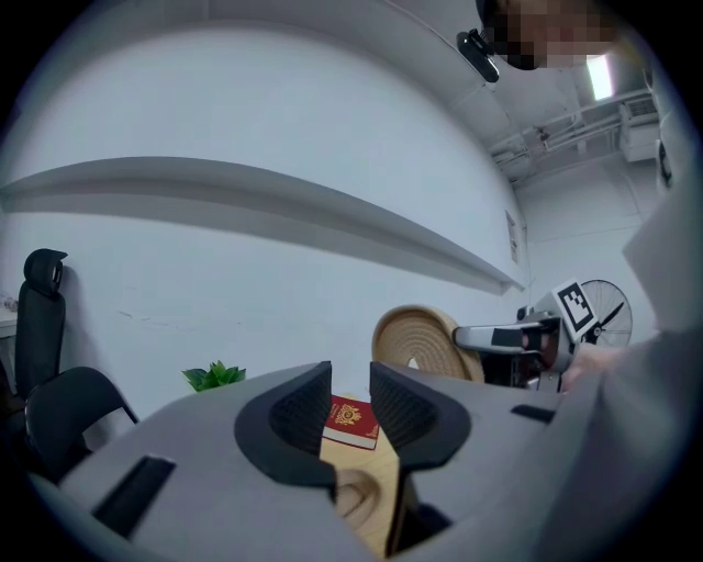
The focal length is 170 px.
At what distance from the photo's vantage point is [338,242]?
66.6 centimetres

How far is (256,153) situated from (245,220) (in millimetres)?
230

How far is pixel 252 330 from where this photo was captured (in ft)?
1.67

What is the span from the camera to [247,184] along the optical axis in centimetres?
46.8

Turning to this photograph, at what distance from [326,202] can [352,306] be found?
16.53 inches

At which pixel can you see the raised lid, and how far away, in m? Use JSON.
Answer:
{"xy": [416, 339], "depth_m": 0.201}

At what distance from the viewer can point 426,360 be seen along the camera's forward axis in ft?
0.61

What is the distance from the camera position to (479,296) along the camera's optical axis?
3.911ft

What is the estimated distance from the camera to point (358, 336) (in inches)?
26.77

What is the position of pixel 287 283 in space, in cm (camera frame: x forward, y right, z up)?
(57.0, -22.9, -1.3)

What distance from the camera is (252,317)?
1.682ft

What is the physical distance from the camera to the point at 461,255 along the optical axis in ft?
3.06

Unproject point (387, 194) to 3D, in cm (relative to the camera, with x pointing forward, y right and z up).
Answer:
(58.9, 13.8, 32.9)

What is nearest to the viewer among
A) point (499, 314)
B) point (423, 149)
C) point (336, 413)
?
point (336, 413)

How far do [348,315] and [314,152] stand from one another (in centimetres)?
62.1

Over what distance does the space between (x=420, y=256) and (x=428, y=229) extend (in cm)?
21.2

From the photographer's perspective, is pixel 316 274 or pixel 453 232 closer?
pixel 316 274

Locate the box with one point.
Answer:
[357, 501]

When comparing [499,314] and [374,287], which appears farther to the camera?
[499,314]
